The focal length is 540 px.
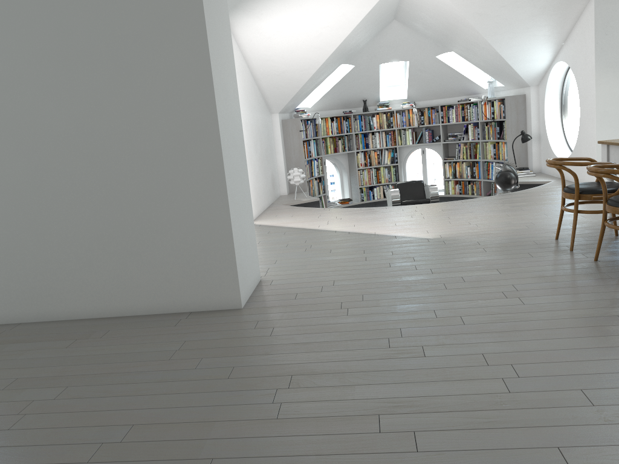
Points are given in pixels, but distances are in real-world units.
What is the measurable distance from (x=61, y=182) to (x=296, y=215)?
4.00 m

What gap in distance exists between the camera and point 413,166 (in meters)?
34.9

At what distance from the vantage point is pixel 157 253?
3.73 m

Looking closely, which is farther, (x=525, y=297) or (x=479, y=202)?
(x=479, y=202)

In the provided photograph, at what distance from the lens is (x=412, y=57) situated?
10183 millimetres

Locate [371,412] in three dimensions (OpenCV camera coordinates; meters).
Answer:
(0.26, 0.82, 2.25)

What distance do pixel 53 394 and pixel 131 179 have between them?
1488mm

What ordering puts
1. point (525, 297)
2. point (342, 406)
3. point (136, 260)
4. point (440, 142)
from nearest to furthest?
point (342, 406) → point (525, 297) → point (136, 260) → point (440, 142)

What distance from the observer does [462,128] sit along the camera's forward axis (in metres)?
11.1

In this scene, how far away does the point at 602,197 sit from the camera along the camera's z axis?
13.7ft

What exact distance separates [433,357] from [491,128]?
835 centimetres

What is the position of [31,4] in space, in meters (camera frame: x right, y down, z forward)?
(-1.82, -1.39, 3.51)

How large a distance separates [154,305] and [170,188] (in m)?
0.85

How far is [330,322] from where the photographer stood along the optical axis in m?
3.32

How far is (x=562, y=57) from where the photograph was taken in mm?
7890

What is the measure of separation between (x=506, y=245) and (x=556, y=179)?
428 centimetres

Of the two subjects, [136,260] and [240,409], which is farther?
[136,260]

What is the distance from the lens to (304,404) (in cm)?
237

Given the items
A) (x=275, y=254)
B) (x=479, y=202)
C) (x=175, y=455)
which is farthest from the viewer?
(x=479, y=202)

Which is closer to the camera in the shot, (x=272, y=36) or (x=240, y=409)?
(x=240, y=409)

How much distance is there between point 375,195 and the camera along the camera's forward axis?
1161cm

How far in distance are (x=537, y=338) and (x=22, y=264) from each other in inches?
135

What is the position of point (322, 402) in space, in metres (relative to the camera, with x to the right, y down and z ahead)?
(0.06, 0.83, 2.37)
